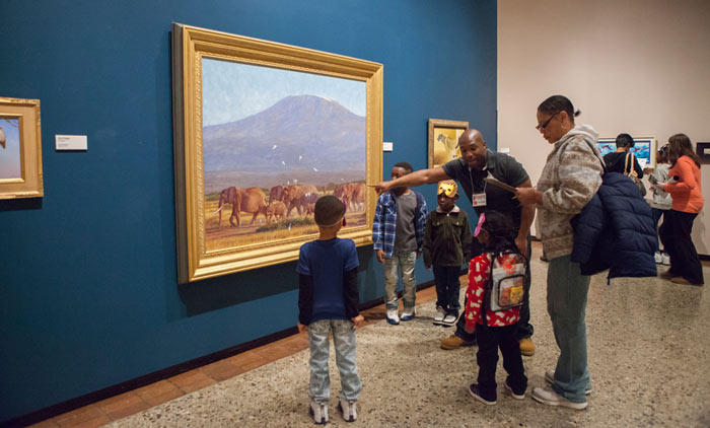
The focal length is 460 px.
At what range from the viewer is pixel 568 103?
2.86 meters

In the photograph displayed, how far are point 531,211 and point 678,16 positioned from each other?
22.6ft

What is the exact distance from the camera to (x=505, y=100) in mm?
10062

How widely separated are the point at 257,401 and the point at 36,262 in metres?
1.64

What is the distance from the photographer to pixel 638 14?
8016 millimetres

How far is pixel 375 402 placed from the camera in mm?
3061

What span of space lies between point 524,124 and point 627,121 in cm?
199

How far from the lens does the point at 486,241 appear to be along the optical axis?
9.66 ft

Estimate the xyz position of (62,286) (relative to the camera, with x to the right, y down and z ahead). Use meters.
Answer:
(-1.87, 0.46, 2.95)

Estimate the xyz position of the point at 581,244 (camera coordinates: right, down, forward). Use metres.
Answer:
(1.28, 0.17, 2.60)

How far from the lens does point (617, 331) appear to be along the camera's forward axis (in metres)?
4.31

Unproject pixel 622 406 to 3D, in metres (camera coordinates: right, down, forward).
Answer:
(1.74, 1.25, 3.00)

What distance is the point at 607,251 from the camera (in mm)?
2562

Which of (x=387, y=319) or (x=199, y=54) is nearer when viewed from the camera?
(x=199, y=54)

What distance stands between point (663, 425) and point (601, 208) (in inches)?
54.8

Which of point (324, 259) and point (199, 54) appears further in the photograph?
point (199, 54)

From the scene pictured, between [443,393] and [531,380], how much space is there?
0.69 m

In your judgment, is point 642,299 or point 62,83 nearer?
point 62,83

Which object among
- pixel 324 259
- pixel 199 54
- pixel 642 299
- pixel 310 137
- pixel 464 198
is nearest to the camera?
pixel 324 259

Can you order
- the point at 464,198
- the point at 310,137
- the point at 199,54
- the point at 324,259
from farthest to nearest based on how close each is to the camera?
the point at 464,198, the point at 310,137, the point at 199,54, the point at 324,259

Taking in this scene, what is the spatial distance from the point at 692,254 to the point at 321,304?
5607 millimetres

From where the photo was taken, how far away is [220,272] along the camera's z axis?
11.9 feet

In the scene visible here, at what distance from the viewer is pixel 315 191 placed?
4.39 metres
